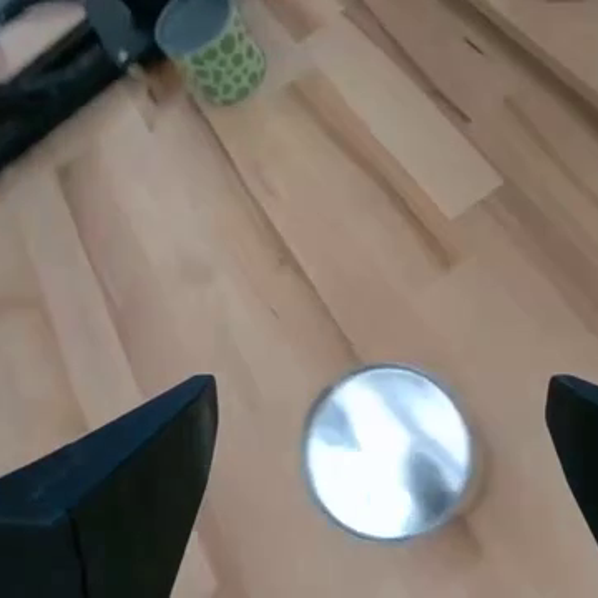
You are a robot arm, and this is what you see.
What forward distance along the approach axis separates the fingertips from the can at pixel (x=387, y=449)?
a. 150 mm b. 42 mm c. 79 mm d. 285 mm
c
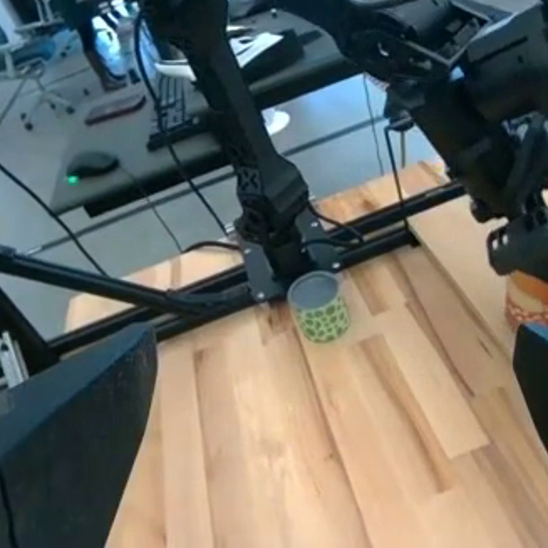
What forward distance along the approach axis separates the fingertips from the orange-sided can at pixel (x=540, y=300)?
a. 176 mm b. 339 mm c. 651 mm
b
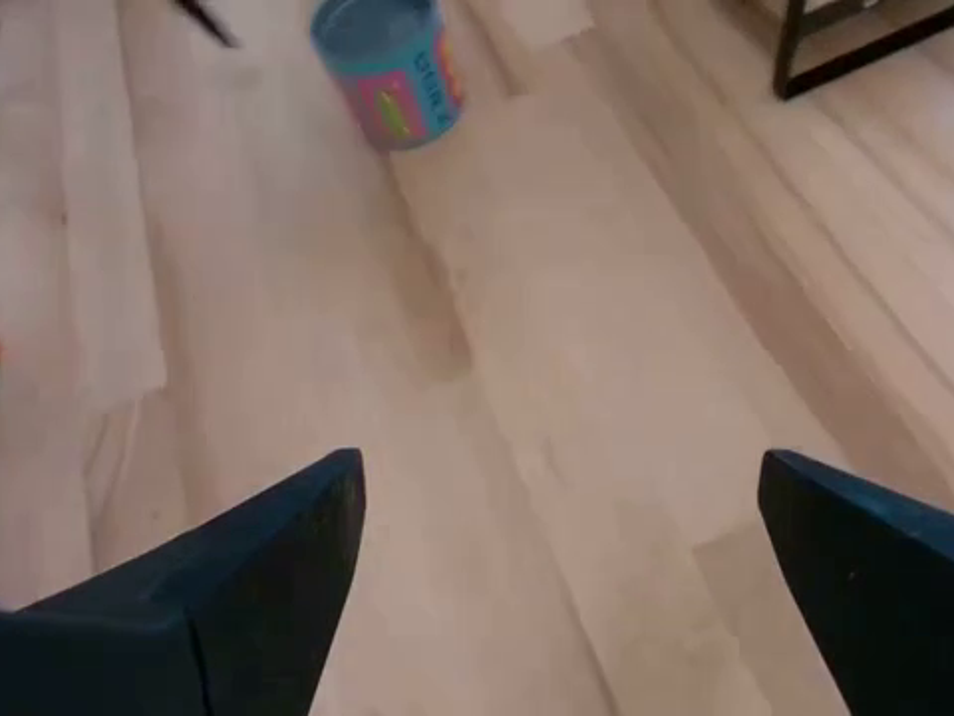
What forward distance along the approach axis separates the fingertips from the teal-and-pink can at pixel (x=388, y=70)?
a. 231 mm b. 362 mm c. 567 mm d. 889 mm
a
